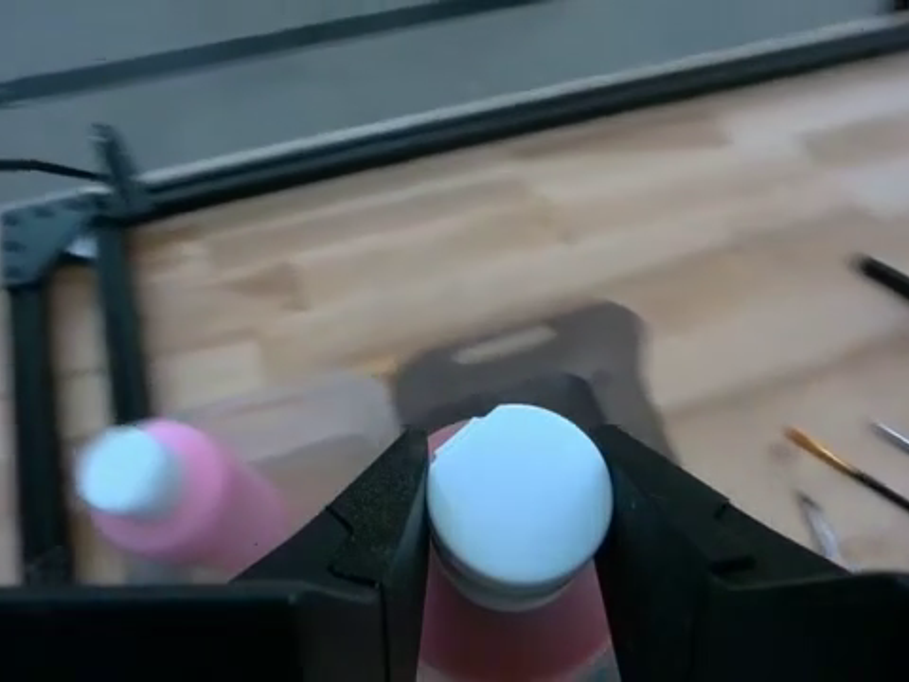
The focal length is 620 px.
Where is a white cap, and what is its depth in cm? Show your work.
Position in the image: (517, 480)
Opposite edges: (451, 439), (578, 567)
Apparent span = sqrt((578 - 451)^2 + (567 - 439)^2) = 180 px
True span: about 2.4 cm
Depth = focal length * true span / apparent span = 620 * 2.4 / 180 = 8.3 cm
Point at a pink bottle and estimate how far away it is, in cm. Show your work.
Position in the image: (184, 504)
Opposite edges: (140, 556), (219, 445)
Apparent span = sqrt((219 - 140)^2 + (556 - 445)^2) = 136 px
True span: about 4.7 cm
Depth = focal length * true span / apparent span = 620 * 4.7 / 136 = 21.4 cm
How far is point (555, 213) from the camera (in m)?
0.444
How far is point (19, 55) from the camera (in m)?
1.650
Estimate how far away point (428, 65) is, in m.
1.703
